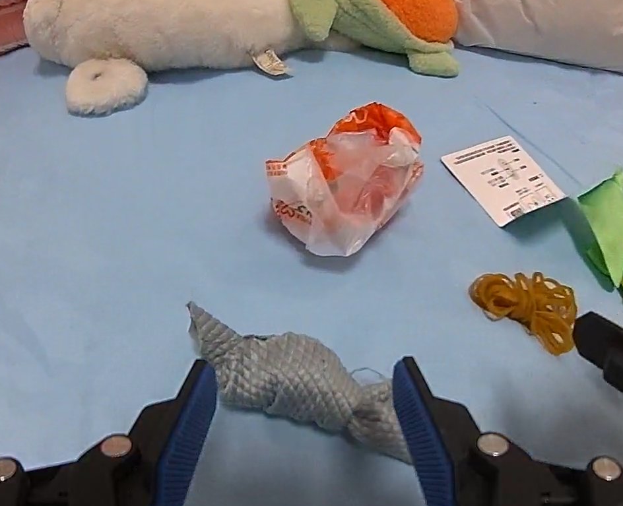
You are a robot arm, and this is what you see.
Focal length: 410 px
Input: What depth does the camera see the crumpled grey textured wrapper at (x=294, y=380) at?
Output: about 15.0cm
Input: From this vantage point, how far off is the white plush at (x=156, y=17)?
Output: about 26.7cm
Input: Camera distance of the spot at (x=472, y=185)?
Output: about 26.3cm
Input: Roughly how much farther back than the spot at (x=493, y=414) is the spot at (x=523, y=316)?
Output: about 2.8cm
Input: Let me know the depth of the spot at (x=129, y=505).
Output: about 6.1cm
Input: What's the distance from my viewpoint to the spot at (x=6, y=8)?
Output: about 32.6cm
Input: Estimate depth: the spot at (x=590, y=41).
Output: about 39.0cm
